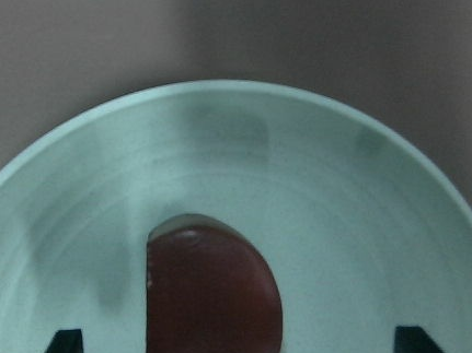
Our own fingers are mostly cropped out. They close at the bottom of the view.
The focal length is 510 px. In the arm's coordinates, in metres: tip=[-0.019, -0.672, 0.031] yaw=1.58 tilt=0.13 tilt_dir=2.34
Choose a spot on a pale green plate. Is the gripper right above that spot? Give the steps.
Pale green plate: pixel (369, 238)
Spot straight below the gripper: (234, 339)
Offset right in the image ≈ 0.054 m
Offset up in the image ≈ 0.028 m
Image right, in the arm's axes = (cos(yaw), sin(yaw)) = (cos(1.58), sin(1.58)) = (-0.009, 1.000)
Image up, in the arm's axes = (-sin(yaw), cos(yaw)) = (-1.000, -0.009)
Move = offset right × image right + offset up × image up = 0.054 × (-0.009, 1.000) + 0.028 × (-1.000, -0.009) = (-0.028, 0.054) m
Goal = tip + move = (-0.019, -0.672) + (-0.028, 0.054) = (-0.047, -0.618) m
Distance to move = √((-0.028)² + 0.054²) = 0.061 m
Lined up (within 0.02 m)? 0.061 ≥ 0.02, so no
